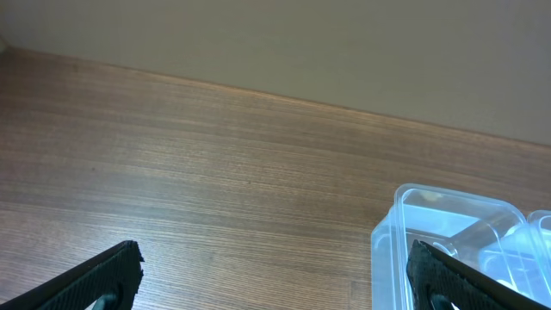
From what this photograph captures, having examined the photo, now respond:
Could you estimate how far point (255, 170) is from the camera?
401 millimetres

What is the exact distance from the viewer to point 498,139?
1.572 feet

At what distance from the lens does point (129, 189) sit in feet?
1.203

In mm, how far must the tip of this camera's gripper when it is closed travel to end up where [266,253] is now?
254

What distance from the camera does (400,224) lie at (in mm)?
268

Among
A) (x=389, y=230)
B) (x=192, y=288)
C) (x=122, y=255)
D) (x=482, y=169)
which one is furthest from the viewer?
(x=482, y=169)

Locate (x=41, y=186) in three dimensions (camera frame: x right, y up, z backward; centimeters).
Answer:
(-30.4, -4.0, -35.9)

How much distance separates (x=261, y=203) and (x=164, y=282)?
0.145 meters

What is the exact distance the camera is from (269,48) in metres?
0.421

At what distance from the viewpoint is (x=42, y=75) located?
18.59 inches

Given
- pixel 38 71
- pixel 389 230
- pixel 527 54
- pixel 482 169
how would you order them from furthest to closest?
pixel 38 71 > pixel 482 169 > pixel 527 54 > pixel 389 230

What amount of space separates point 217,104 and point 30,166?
10.68 inches

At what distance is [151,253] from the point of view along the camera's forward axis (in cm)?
32.4

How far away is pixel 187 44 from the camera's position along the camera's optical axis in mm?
438

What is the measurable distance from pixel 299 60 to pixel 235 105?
0.128m

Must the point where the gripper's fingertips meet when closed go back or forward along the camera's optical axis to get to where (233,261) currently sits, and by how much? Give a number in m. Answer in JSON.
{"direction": "forward", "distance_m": 0.232}

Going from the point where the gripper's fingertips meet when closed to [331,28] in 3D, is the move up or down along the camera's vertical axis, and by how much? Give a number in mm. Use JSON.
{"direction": "up", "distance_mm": 207}

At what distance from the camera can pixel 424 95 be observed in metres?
0.440

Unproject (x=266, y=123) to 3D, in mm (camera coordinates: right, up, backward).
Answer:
(-16, 52, -454)

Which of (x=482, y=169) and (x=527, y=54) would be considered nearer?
(x=527, y=54)

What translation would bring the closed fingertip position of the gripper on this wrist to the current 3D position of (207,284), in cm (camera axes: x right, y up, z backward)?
(-7.5, -11.0, -21.5)

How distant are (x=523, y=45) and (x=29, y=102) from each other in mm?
710

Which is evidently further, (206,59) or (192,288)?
(206,59)

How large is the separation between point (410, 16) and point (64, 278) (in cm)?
41.3

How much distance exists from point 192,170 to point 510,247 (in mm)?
387

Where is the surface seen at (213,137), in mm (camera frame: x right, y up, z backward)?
(-96, 28, -428)
